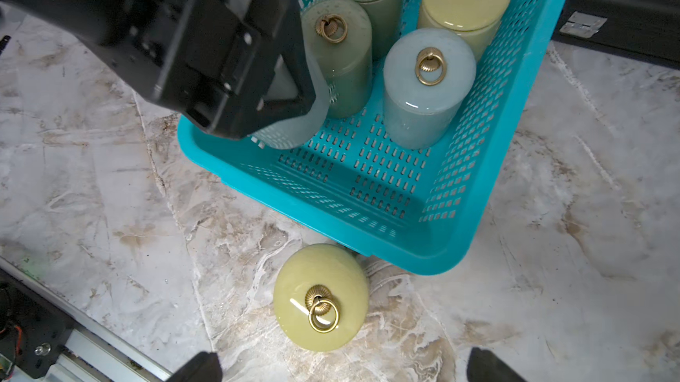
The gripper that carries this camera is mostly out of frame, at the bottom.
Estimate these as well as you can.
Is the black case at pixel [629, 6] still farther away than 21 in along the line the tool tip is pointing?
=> No
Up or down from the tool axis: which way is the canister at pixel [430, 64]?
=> up
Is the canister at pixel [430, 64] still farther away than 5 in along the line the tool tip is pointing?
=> Yes
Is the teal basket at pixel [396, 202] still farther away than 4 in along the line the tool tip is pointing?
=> Yes
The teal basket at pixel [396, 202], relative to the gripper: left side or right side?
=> right
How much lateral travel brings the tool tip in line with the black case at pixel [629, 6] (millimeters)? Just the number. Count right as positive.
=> 278
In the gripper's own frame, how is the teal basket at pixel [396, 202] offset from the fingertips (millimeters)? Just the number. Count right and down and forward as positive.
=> [57, 38, 215]
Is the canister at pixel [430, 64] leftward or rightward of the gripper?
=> right
